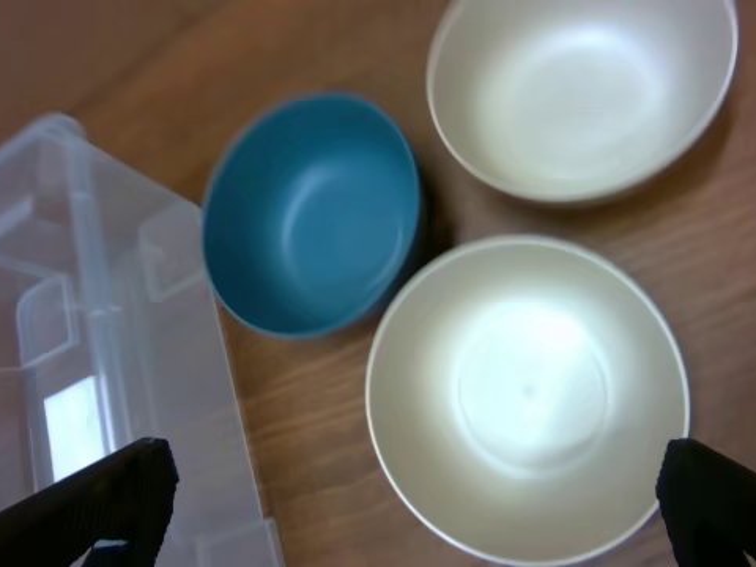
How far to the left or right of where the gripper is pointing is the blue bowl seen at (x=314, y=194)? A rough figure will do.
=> 0.08 m to the left
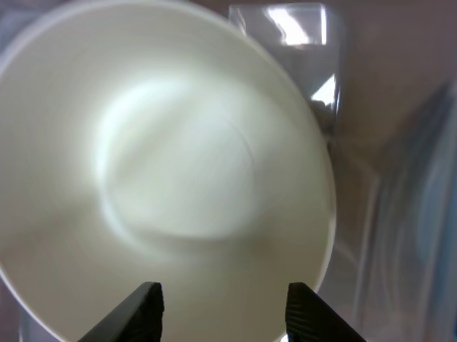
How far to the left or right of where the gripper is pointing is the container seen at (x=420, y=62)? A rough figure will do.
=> 0.11 m to the right
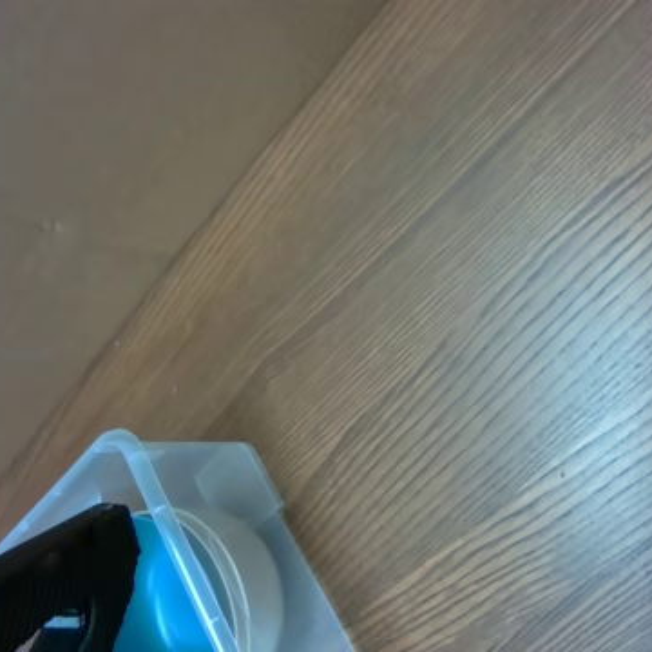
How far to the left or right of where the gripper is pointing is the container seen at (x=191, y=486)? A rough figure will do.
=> 0.18 m to the left
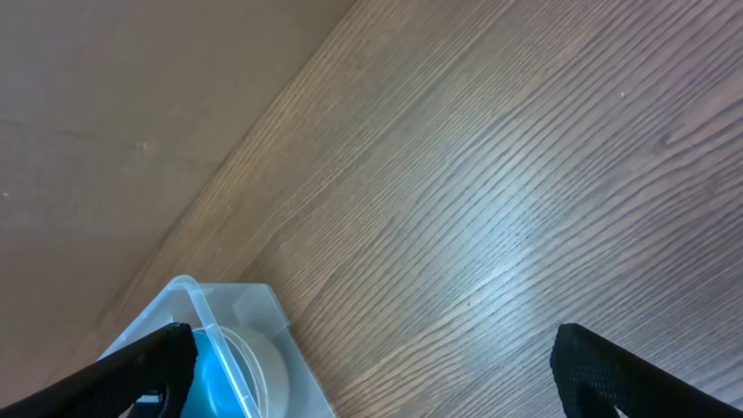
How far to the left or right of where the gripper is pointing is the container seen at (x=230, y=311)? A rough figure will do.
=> 0.18 m to the left
